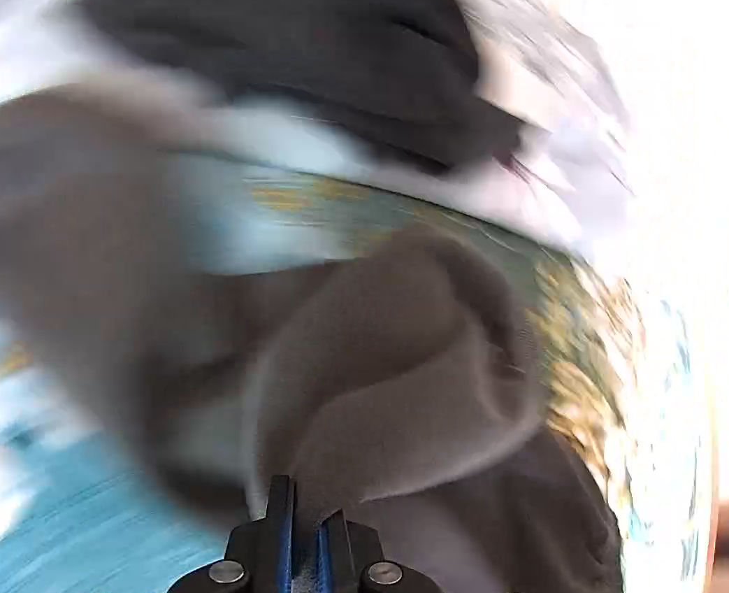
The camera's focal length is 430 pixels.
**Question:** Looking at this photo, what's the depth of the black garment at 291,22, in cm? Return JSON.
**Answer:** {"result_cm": 20.6}

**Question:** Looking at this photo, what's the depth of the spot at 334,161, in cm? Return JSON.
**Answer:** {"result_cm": 26.4}

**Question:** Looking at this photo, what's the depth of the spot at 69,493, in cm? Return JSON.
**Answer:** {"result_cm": 17.4}

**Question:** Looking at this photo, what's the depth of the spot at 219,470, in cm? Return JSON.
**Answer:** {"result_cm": 15.8}

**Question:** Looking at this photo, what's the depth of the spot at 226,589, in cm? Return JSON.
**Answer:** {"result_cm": 5.5}

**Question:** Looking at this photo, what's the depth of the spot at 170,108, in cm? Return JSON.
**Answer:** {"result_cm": 22.7}

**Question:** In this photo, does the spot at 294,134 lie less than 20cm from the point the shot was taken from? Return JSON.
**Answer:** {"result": false}

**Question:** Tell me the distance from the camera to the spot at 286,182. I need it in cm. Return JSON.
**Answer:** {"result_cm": 24.9}

